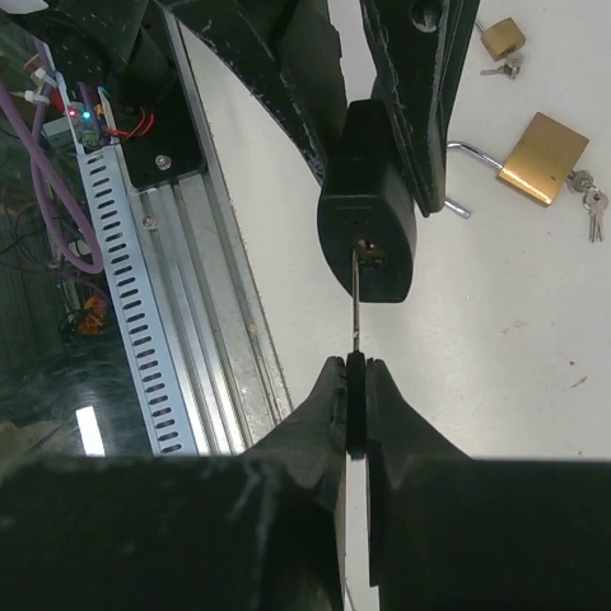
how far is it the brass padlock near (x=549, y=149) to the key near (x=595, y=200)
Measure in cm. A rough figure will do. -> 6 cm
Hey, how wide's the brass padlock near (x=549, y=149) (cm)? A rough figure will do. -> 5 cm
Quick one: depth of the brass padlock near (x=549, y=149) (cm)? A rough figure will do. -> 41 cm
